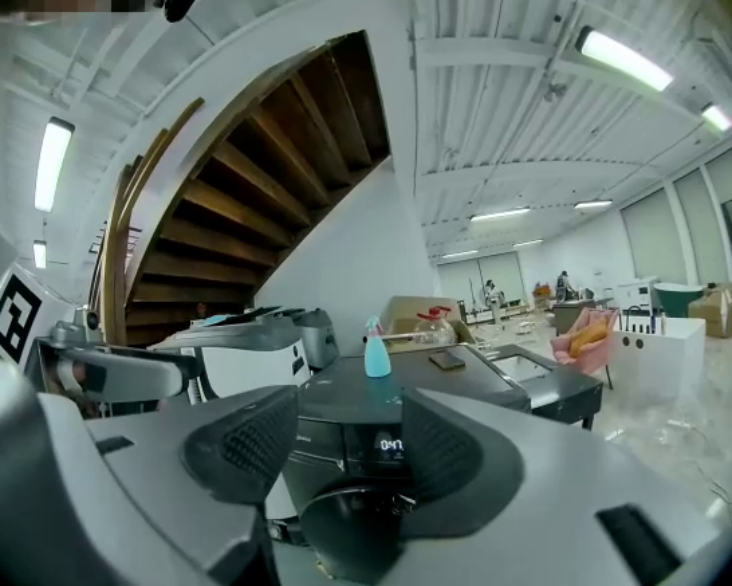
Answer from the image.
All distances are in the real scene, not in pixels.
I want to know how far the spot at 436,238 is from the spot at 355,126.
About 3.99 metres, straight-line.
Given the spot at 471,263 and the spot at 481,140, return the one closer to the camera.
Looks like the spot at 481,140.
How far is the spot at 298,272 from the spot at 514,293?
Somewhere around 5.64 metres.
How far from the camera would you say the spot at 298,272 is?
1.96 metres.
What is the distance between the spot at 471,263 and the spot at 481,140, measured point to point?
4.14 metres or so.
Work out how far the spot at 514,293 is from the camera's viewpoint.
4.94 metres or so.
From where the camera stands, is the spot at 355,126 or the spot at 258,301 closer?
I'd say the spot at 355,126.
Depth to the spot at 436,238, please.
I'd say 4.82 metres.
